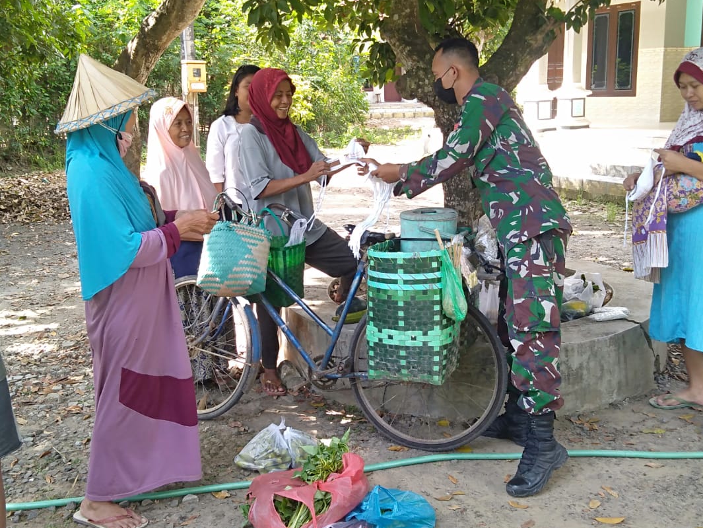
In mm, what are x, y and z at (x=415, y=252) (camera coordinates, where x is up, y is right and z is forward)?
(56, 297, 3691)

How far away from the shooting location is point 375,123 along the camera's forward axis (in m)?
24.6

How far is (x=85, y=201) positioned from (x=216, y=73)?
16.4m

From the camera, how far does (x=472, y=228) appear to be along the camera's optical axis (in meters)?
4.66

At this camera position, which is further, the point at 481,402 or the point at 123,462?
the point at 481,402

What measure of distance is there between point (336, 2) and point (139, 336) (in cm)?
350

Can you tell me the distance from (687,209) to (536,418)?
133 centimetres

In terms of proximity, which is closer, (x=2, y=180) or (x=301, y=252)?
(x=301, y=252)

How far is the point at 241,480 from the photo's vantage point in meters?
3.77

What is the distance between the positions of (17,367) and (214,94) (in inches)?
580

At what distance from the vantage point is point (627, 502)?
3462 mm

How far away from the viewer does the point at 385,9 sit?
18.7 feet

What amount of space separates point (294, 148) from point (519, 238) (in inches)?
63.9

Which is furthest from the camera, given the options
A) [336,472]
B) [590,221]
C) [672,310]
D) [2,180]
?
[2,180]

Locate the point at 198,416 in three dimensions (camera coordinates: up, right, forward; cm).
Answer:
(-82, -82, 424)

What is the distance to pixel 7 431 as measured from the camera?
2850 mm

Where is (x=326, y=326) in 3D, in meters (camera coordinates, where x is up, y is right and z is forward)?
(-0.34, -0.14, 4.28)

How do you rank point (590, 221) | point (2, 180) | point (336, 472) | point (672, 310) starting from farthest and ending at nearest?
1. point (2, 180)
2. point (590, 221)
3. point (672, 310)
4. point (336, 472)

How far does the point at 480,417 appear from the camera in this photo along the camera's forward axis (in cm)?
405

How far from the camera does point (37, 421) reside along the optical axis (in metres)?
4.50

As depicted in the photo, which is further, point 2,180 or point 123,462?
point 2,180

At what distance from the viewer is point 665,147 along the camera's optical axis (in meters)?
4.15

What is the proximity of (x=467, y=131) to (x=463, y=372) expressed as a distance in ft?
4.36
